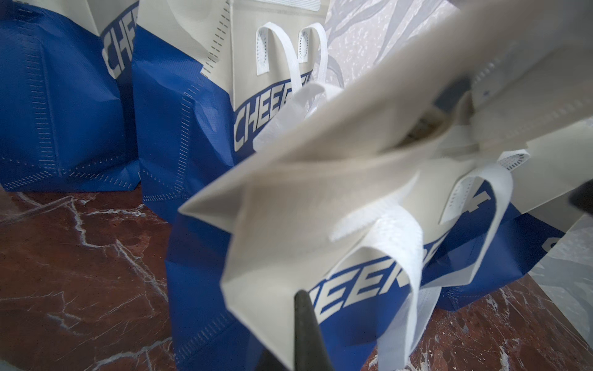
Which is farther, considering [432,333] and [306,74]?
[432,333]

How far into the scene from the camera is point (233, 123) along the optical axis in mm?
157

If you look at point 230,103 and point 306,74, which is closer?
point 230,103

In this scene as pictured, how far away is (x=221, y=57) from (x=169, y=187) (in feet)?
0.474

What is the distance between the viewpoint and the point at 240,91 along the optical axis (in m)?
0.150

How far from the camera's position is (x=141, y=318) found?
0.637 feet

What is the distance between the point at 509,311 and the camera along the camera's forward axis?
0.389 m

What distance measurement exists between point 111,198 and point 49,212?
0.051 m

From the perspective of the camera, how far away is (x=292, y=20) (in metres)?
0.201

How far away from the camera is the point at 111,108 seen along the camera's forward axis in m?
0.193

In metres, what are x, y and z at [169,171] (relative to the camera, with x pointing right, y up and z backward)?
(-0.136, 0.014, -0.224)

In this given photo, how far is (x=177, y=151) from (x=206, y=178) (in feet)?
0.126

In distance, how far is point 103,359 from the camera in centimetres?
17.0

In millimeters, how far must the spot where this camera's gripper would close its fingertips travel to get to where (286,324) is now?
29

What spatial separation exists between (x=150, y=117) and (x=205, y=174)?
6.8 cm

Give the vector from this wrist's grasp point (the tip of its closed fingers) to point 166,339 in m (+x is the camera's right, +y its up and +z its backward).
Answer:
(-0.119, -0.083, -0.097)

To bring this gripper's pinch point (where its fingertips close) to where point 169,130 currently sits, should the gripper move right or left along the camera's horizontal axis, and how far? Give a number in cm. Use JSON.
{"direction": "left", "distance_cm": 11.8}

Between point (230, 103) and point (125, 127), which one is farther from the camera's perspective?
point (125, 127)

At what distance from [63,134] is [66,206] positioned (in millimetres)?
88

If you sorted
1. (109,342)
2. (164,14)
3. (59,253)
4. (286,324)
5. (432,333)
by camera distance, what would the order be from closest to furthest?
(286,324)
(164,14)
(109,342)
(59,253)
(432,333)

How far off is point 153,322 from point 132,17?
0.264 m

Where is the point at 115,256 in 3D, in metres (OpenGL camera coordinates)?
(-0.190, -0.071, -0.220)

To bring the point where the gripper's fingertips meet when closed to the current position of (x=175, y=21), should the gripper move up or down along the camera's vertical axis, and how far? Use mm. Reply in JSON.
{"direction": "up", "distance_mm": 163}

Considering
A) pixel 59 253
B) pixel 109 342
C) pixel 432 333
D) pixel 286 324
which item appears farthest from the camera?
pixel 432 333

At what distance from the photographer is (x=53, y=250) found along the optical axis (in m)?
0.204

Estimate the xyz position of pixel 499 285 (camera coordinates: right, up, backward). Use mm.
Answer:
(266, -123, -269)

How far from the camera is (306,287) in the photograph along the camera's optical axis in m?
0.082
